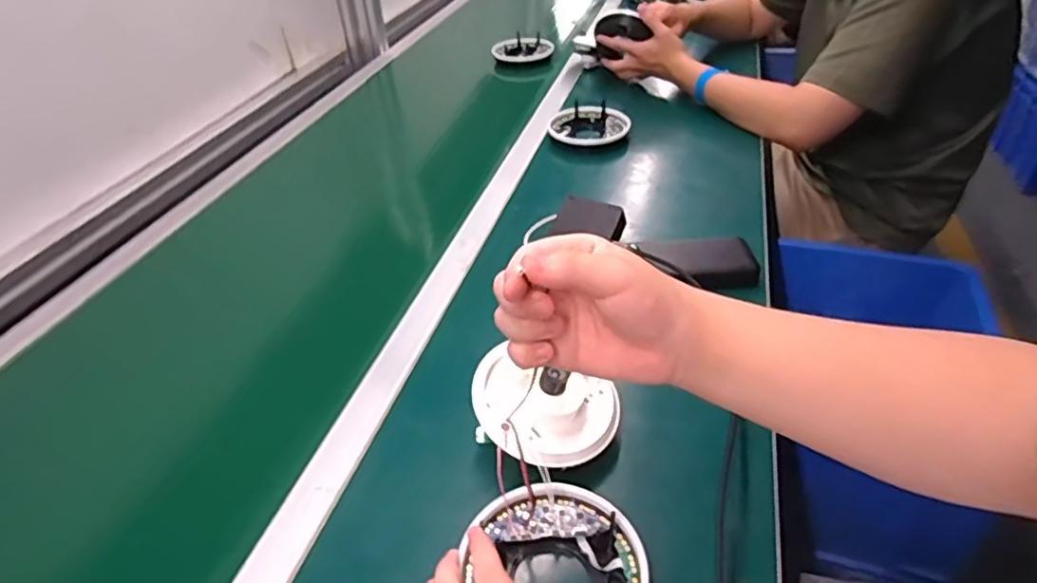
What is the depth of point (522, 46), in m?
1.354
